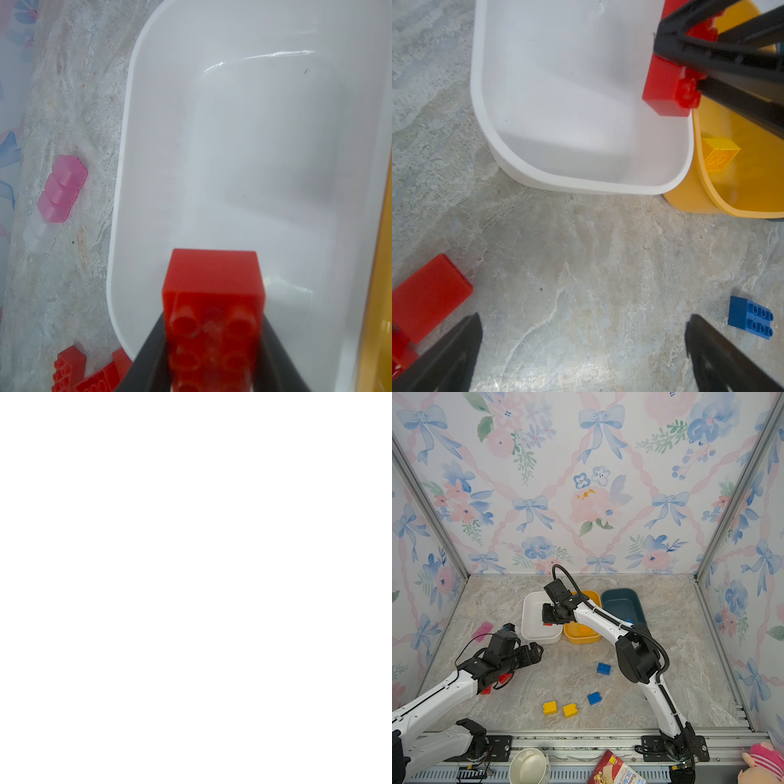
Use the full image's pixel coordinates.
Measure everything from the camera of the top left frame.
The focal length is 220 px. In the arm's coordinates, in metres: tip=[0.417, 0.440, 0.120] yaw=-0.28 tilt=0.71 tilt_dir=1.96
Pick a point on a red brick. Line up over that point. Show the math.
Red brick: pixel (213, 288)
Spot straight below the gripper: (210, 321)
Offset right in the image ≈ 0.014 m
Offset up in the image ≈ 0.023 m
Image right, in the arm's axes = (cos(yaw), sin(yaw)) = (cos(-0.28), sin(-0.28)) = (0.961, -0.276)
Image up, in the arm's axes = (-sin(yaw), cos(yaw)) = (0.276, 0.961)
Move = offset right × image right + offset up × image up = 0.014 × (0.961, -0.276) + 0.023 × (0.276, 0.961) = (0.020, 0.018) m
Target = tip + move = (0.417, 0.440) + (0.020, 0.018) = (0.437, 0.458) m
Distance to move = √(0.020² + 0.018²) = 0.027 m
Lined up to begin with (within 0.02 m)? 0.027 ≥ 0.02, so no
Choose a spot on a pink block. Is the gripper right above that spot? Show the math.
Pink block: pixel (62, 188)
Spot straight below the gripper: (210, 321)
Offset right in the image ≈ -0.257 m
Offset up in the image ≈ 0.075 m
Image right, in the arm's axes = (cos(yaw), sin(yaw)) = (cos(-0.28), sin(-0.28)) = (0.961, -0.276)
Image up, in the arm's axes = (-sin(yaw), cos(yaw)) = (0.276, 0.961)
Move = offset right × image right + offset up × image up = -0.257 × (0.961, -0.276) + 0.075 × (0.276, 0.961) = (-0.226, 0.143) m
Target = tip + move = (0.417, 0.440) + (-0.226, 0.143) = (0.191, 0.583) m
Distance to move = √((-0.226)² + 0.143²) = 0.267 m
Lined up (within 0.02 m)? 0.267 ≥ 0.02, so no
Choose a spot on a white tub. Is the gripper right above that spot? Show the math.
White tub: pixel (254, 135)
Spot straight below the gripper: (210, 321)
Offset right in the image ≈ -0.005 m, ignoring height (the point only appears right of the landing spot because of the viewpoint)
Offset up in the image ≈ 0.104 m
Image right, in the arm's axes = (cos(yaw), sin(yaw)) = (cos(-0.28), sin(-0.28)) = (0.961, -0.276)
Image up, in the arm's axes = (-sin(yaw), cos(yaw)) = (0.276, 0.961)
Move = offset right × image right + offset up × image up = -0.005 × (0.961, -0.276) + 0.104 × (0.276, 0.961) = (0.024, 0.101) m
Target = tip + move = (0.417, 0.440) + (0.024, 0.101) = (0.441, 0.541) m
Distance to move = √(0.024² + 0.101²) = 0.104 m
Lined up (within 0.02 m)? 0.104 ≥ 0.02, so no
